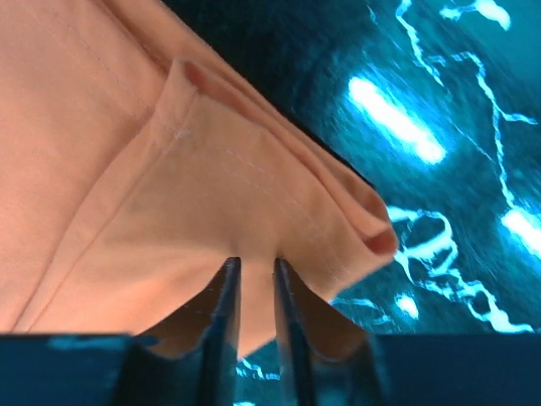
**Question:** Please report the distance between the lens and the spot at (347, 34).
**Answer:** 11.4 centimeters.

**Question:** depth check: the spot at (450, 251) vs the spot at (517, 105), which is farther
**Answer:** The spot at (450, 251).

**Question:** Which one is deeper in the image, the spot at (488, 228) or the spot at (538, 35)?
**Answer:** The spot at (488, 228).

